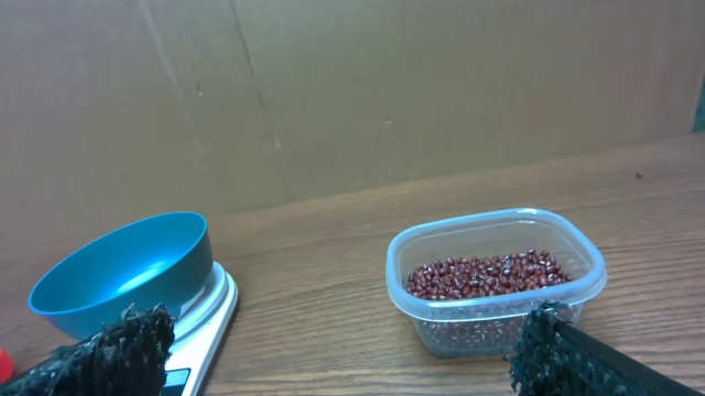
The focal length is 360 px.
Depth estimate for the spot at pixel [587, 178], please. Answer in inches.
20 inches

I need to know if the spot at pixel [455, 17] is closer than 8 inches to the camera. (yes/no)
No

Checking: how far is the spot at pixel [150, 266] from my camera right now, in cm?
44 centimeters

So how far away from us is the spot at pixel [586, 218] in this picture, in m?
0.42 meters

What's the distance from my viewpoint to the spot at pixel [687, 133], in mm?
555 millimeters

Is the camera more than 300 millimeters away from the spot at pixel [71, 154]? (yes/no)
Yes

